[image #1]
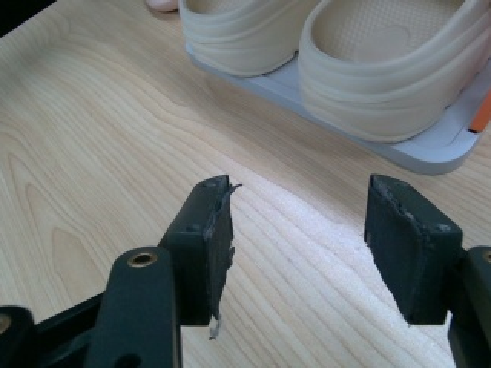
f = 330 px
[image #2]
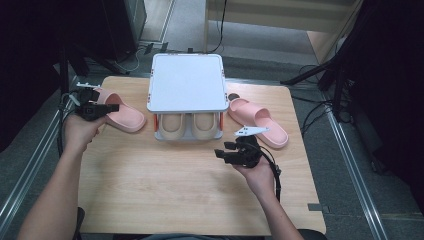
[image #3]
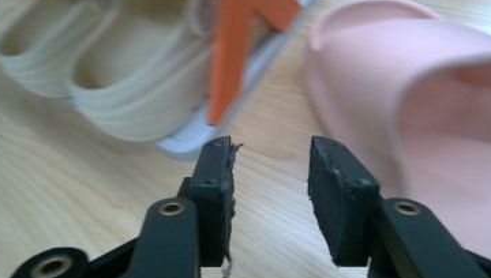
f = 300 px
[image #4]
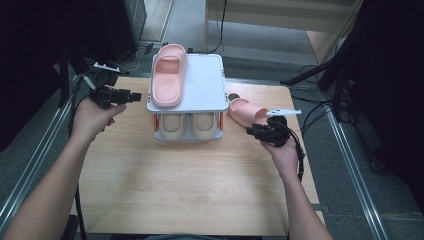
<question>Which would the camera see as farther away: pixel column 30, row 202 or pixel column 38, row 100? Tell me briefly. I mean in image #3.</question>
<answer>pixel column 38, row 100</answer>
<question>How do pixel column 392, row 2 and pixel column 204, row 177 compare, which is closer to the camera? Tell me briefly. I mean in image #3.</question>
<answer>Going with pixel column 204, row 177.</answer>
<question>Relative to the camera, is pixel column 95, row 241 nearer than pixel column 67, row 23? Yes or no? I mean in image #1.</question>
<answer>Yes.</answer>
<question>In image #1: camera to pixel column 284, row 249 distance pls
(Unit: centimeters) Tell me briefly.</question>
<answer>Estimated at 18.5 centimeters.</answer>
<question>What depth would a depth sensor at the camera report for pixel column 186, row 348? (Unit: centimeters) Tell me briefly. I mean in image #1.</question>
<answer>It's 17.4 centimeters away.</answer>
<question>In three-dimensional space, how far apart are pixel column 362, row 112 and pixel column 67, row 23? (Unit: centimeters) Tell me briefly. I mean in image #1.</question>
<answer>That's roughly 38.8 centimeters.</answer>
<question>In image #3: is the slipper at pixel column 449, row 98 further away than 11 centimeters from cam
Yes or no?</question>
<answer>Yes.</answer>
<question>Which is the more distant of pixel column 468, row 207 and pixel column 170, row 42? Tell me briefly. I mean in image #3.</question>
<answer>Probably pixel column 170, row 42.</answer>
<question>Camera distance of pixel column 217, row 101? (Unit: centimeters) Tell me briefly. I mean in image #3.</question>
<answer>Estimated at 20.8 centimeters.</answer>
